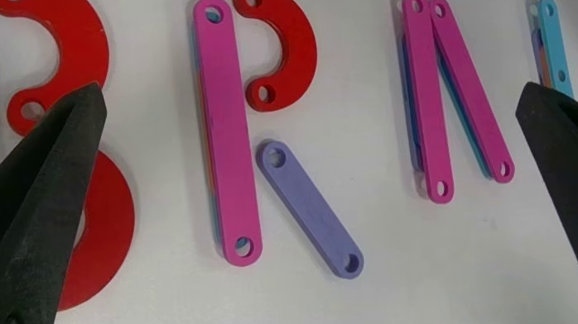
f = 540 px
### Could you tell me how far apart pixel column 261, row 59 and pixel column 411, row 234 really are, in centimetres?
13.9 cm

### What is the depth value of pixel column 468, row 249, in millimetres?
349 mm

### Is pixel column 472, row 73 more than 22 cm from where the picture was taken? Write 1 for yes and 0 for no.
1

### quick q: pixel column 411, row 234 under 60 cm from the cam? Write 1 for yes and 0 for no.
1

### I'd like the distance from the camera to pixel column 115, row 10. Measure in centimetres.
24.2 cm

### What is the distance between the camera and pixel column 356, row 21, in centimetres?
31.6 cm

